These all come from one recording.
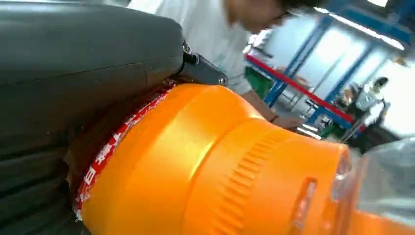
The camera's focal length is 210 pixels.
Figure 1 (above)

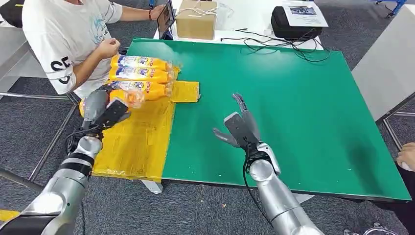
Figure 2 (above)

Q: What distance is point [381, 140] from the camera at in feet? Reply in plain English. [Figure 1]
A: About 4.9 ft.
